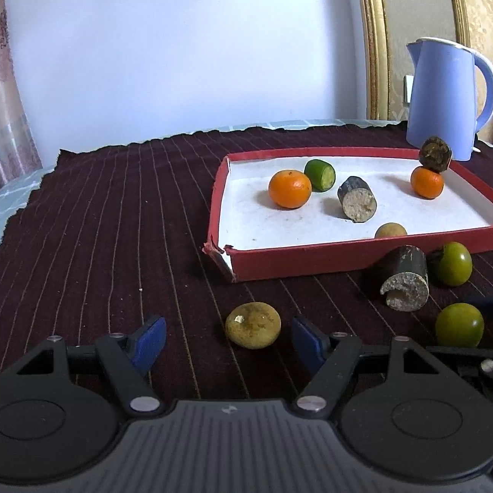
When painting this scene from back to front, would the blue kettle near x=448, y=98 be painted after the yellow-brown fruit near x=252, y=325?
no
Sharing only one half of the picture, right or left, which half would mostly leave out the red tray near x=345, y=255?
left
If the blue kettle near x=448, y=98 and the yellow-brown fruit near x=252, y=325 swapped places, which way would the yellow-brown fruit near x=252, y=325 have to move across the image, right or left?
right
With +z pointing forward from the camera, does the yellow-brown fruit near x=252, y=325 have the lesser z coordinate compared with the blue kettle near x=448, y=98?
yes
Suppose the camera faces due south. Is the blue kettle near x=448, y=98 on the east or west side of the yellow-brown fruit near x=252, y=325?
west
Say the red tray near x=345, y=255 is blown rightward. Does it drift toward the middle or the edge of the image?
the edge
